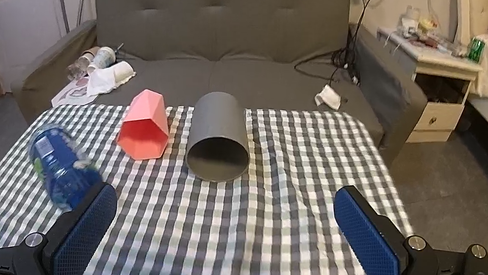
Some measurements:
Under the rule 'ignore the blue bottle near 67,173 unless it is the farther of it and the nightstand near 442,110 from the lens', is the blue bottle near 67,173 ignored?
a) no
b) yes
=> b)
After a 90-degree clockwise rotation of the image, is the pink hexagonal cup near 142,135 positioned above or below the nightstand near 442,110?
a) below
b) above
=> b)
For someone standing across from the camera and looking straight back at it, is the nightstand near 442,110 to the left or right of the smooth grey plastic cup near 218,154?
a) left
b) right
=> a)
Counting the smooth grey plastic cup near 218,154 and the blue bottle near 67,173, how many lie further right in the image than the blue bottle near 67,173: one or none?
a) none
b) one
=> b)
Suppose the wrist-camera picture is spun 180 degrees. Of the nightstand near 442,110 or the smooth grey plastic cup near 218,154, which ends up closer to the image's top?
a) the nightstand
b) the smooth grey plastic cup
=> b)
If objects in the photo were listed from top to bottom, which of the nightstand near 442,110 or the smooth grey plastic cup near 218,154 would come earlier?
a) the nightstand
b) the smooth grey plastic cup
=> a)
